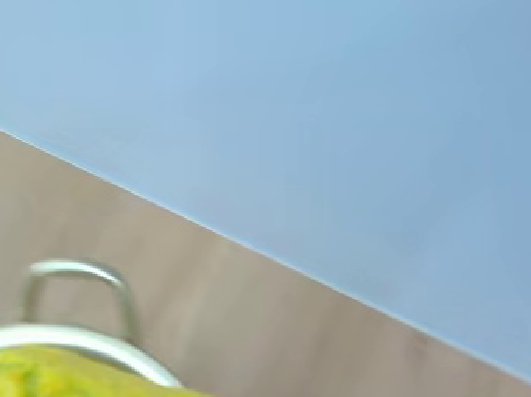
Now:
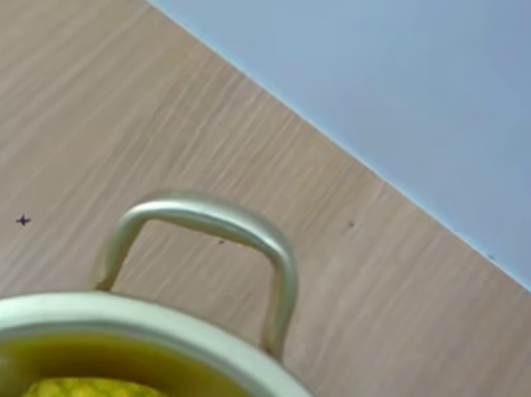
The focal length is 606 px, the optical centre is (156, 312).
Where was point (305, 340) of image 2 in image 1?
[185, 348]
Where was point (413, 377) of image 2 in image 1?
[262, 359]
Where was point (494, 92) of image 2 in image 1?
[294, 168]
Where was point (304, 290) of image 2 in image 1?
[180, 317]
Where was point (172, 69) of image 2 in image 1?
[76, 195]
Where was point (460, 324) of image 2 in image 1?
[290, 319]
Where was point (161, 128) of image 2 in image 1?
[73, 233]
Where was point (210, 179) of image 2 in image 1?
[109, 258]
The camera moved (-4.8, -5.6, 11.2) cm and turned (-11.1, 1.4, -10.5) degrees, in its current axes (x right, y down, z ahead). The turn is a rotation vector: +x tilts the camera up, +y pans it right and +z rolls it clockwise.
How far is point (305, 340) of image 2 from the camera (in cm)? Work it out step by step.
In image 1: (185, 348)
Lens distortion: small
Corrected for the turn = (185, 348) rotated by (11.1, -1.4, 10.5) degrees = (174, 234)
Parallax in x = 174 - 305 = -131 px
Pixels from centre = 174 - 156 = 18 px
Depth = (focal length * move right - pixels from centre * move ahead) / parallax = (606 * (-4.8) - 18 * 11.2) / (-131) = (-2908.8 - 201.6) / (-131) = -3110.4 / (-131) = 23.7 cm
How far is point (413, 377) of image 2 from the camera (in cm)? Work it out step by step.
In image 1: (262, 359)
Lens distortion: small
Corrected for the turn = (262, 359) rotated by (11.1, -1.4, 10.5) degrees = (247, 259)
Parallax in x = 247 - 413 = -166 px
Pixels from centre = 247 - 156 = 91 px
Depth = (focal length * move right - pixels from centre * move ahead) / parallax = (606 * (-4.8) - 91 * 11.2) / (-166) = (-2908.8 - 1019.2) / (-166) = -3928 / (-166) = 23.7 cm
